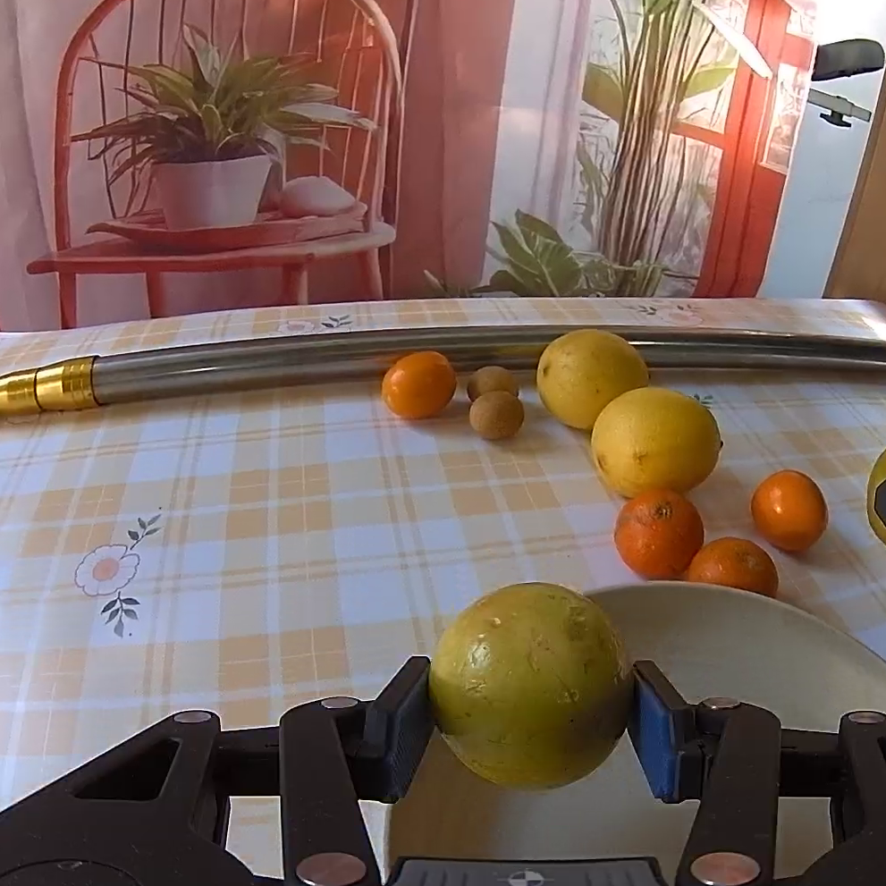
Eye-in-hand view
Prompt: teleop here, will the yellow-green round fruit at column 532, row 684 fit between the pads at 2.6 centimetres open? (Y/N)
Response: N

Prompt: What's the camera depth reading for the yellow-green round fruit at column 532, row 684 (centimetres)?
Response: 12.6

Prompt: What depth does the camera see the cream plate at column 764, row 653 at (centimetres)?
Response: 24.1

